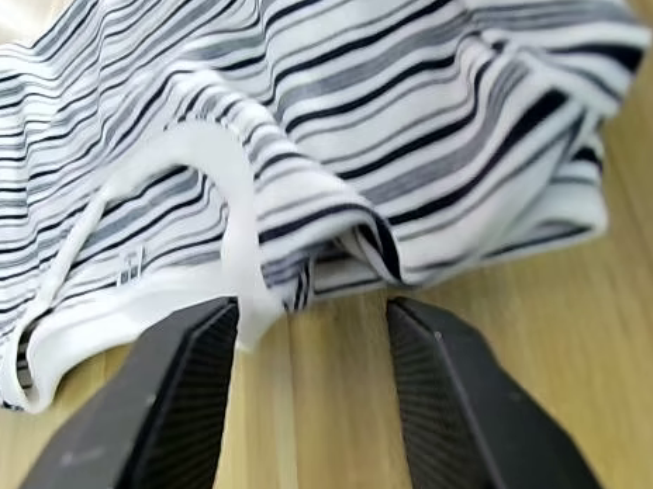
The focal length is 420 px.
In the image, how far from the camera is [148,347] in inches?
2.77

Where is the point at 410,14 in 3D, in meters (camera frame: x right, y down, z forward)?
(0.023, -0.064, 0.122)

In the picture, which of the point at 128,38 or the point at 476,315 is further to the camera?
the point at 128,38

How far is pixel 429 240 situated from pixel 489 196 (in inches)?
0.63

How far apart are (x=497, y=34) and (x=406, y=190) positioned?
42 mm

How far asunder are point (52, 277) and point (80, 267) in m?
0.017

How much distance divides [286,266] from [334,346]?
3.7cm

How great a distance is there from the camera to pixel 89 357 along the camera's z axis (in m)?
0.181

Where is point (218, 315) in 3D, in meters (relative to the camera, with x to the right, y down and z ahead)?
(-0.021, 0.014, 0.083)

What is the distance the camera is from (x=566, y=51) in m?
0.095

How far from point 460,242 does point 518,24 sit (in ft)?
0.168

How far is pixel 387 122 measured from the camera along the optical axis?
11.7cm

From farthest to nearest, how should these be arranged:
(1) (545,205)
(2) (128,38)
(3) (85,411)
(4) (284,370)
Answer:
(2) (128,38) > (4) (284,370) > (1) (545,205) > (3) (85,411)

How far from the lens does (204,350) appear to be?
2.96 inches

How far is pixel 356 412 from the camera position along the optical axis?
0.117 metres

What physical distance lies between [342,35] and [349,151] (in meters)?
0.037

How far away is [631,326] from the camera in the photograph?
93 millimetres

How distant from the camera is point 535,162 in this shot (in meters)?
0.095

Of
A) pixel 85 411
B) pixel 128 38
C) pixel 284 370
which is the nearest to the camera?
pixel 85 411

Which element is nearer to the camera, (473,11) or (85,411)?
(85,411)

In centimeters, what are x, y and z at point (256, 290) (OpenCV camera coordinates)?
(-1.8, 1.2, 10.9)

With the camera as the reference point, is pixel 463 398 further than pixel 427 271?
No

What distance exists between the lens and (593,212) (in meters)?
0.094
